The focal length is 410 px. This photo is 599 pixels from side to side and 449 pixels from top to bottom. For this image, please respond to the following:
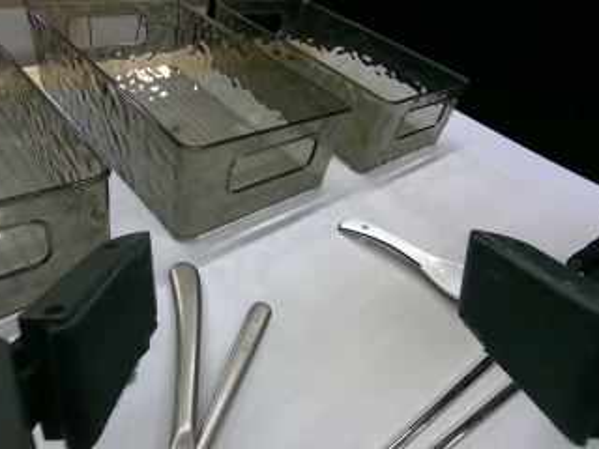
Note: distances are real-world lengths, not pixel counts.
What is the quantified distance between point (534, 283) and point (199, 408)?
0.173m

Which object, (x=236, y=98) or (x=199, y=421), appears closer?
(x=199, y=421)

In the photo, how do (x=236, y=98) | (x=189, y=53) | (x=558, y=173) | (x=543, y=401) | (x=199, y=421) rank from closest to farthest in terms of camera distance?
1. (x=543, y=401)
2. (x=199, y=421)
3. (x=236, y=98)
4. (x=189, y=53)
5. (x=558, y=173)

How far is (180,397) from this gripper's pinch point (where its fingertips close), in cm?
13.0

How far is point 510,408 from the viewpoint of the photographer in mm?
244

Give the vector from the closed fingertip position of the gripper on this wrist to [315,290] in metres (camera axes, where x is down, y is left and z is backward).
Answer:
(0.037, -0.007, -0.160)

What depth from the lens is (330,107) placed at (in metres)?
0.332

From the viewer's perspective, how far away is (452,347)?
26.8 centimetres

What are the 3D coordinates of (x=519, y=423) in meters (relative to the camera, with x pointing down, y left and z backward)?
(0.114, -0.126, -0.238)

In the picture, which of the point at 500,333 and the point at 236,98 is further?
the point at 236,98

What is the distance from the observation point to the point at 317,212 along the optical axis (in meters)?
0.337

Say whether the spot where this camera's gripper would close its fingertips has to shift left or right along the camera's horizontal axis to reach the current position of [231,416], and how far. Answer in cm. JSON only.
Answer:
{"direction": "left", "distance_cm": 3.7}

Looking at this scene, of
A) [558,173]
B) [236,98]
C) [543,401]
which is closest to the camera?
[543,401]

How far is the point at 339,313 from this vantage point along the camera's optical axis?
26.5 centimetres

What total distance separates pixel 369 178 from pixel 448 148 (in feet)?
0.484

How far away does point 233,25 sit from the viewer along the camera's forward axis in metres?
0.450

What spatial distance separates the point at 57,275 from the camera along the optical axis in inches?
8.24

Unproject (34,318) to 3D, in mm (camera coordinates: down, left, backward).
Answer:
(14, 40, -59)

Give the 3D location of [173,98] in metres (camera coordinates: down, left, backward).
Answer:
(-0.132, 0.132, -0.418)

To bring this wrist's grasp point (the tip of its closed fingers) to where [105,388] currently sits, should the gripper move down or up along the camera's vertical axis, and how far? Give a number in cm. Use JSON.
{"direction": "down", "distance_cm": 2.2}

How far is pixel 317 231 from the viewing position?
32.0 cm

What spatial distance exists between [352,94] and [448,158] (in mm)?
162

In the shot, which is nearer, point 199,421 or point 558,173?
point 199,421

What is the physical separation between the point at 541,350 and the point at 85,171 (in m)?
0.226

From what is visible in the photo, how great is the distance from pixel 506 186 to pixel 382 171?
0.484ft

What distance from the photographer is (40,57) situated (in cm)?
35.4
